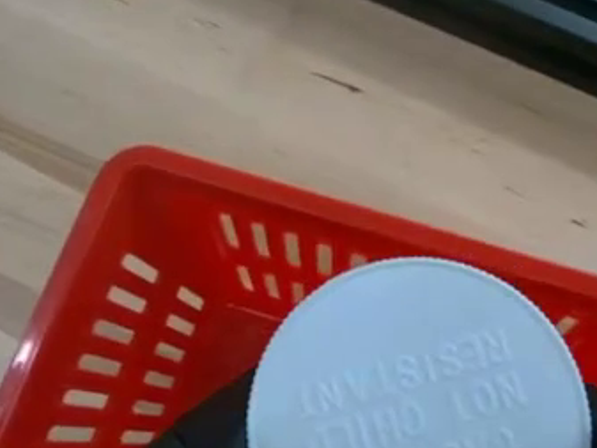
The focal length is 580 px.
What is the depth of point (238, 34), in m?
0.177
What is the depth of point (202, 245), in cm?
12.4
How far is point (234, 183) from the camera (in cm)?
10.4
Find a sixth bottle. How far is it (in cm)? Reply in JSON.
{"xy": [418, 422], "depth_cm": 7.3}
